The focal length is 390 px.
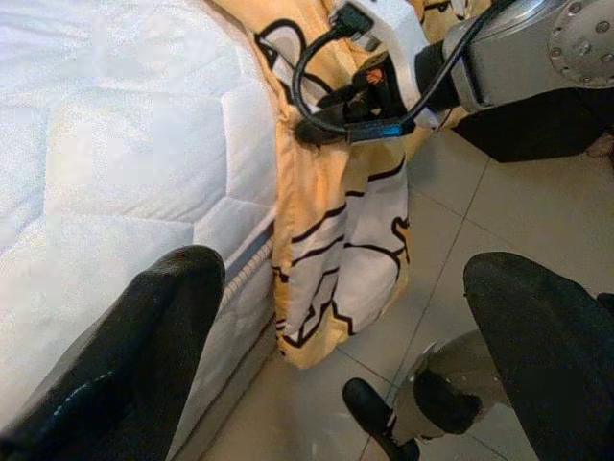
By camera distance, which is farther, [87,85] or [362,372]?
[362,372]

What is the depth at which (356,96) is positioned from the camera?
30.0 cm

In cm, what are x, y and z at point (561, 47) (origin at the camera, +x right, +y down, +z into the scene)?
(13.7, -10.2, 21.4)

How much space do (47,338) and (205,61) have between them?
0.251 metres

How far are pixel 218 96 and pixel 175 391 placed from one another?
298 millimetres

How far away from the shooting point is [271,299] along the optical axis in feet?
1.420

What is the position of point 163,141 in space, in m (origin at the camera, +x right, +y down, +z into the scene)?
(-0.109, -0.067, 0.290)

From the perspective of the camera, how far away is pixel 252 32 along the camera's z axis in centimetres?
35.1

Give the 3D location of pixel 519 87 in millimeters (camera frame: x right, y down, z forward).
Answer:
(130, -91, 244)

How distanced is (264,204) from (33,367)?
0.634 feet

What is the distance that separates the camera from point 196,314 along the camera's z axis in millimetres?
84

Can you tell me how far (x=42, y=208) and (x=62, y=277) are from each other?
0.152 feet

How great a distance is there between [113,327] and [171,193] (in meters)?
0.229

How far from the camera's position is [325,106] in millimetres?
321

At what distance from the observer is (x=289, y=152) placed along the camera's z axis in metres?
0.328

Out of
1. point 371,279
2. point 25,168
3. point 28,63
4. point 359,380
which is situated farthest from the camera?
point 359,380

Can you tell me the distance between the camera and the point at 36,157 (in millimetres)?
253

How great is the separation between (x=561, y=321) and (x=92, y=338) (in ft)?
0.259

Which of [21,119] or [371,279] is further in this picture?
[371,279]

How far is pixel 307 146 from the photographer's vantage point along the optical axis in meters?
0.336

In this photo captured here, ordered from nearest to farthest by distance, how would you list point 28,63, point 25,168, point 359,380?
point 25,168
point 28,63
point 359,380

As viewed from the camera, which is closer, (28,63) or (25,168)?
(25,168)

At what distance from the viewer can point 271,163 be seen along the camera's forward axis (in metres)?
0.343
